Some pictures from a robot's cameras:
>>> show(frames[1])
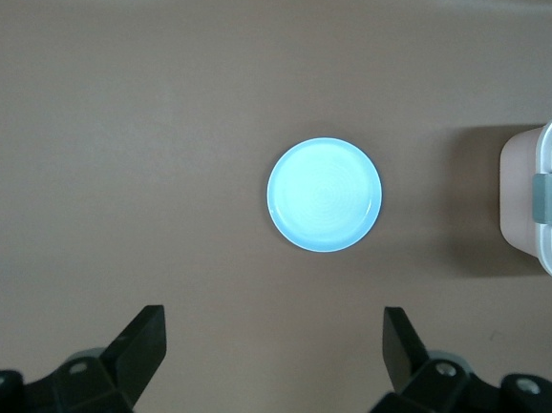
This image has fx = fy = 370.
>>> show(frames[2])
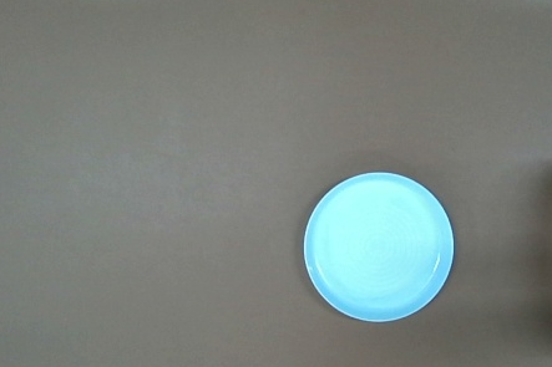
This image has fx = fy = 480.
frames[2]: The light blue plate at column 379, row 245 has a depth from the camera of 61.3 centimeters.
